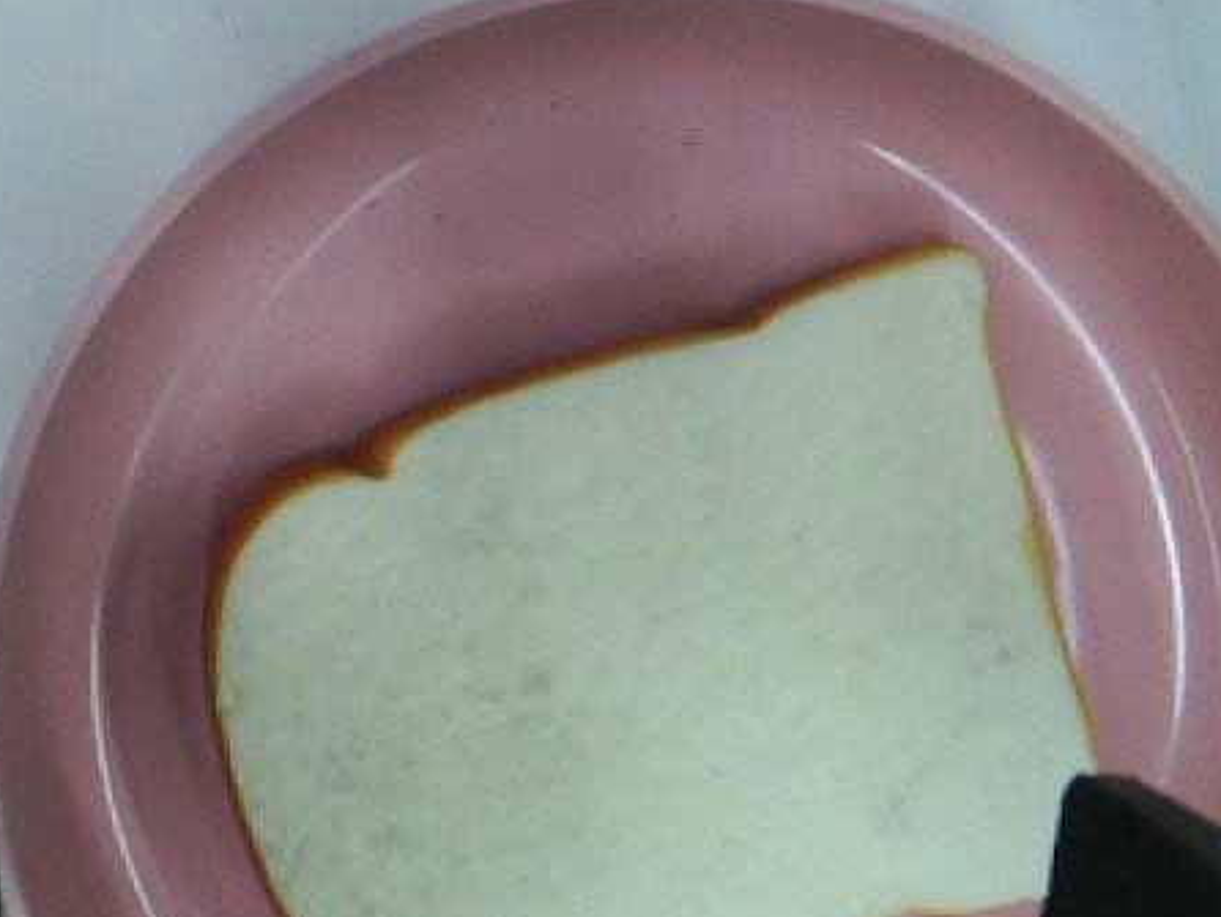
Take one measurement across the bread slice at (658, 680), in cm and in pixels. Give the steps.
Real span ≈ 12.6 cm
Edges: (242, 815), (1037, 558)
Span in pixels = √((1037 - 242)² + (815 - 558)²) = 836 px
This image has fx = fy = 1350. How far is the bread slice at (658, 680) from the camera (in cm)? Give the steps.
Depth = focal length × real span / span in pixels = 1350 × 12.6 / 836 = 20.3 cm
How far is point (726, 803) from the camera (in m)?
0.203
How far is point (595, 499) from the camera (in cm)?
19.8
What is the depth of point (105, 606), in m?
0.201
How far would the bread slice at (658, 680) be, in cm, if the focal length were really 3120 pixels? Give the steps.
Depth = focal length × real span / span in pixels = 3120 × 12.6 / 836 = 47.0 cm
